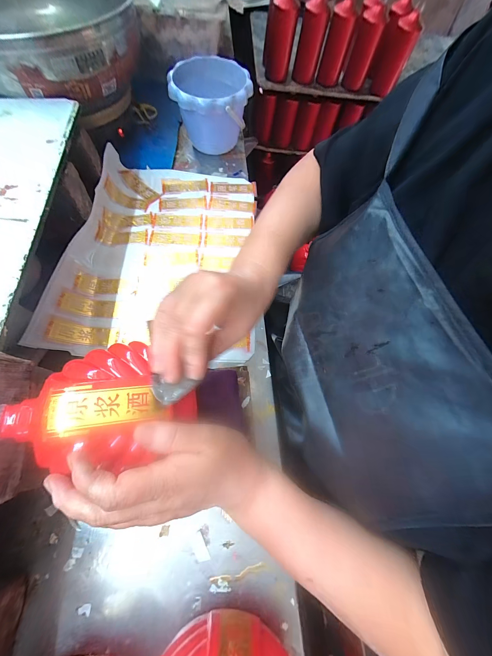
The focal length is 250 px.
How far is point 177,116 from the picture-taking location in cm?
56.3

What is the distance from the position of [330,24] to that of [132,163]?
0.911 m

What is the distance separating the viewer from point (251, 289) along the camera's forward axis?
0.760 feet

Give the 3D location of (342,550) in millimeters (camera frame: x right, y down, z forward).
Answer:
(81, 187, 211)

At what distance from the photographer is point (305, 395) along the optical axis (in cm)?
24.9

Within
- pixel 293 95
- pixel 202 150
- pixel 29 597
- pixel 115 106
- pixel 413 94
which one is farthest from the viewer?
pixel 293 95

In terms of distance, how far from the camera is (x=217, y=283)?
0.203 meters

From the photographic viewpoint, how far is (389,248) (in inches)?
7.63

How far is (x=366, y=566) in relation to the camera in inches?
8.08

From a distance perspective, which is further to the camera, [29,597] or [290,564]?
[29,597]

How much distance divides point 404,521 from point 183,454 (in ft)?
0.568

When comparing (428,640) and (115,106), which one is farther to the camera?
(115,106)

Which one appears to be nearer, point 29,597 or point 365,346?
point 365,346

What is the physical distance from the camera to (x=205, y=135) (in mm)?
522

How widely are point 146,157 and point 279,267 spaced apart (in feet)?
1.531

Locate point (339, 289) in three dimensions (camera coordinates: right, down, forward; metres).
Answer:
(0.083, -0.035, 0.224)

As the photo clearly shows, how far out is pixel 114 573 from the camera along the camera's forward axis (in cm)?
27.4

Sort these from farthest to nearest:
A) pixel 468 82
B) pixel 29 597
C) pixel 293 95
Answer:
pixel 293 95 > pixel 29 597 > pixel 468 82

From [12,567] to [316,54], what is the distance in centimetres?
151.9

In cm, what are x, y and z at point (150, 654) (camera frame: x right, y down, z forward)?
(-9.7, 33.1, 25.5)

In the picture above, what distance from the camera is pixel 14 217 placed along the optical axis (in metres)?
0.294

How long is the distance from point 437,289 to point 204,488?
223mm

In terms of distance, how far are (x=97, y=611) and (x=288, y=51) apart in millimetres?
1626
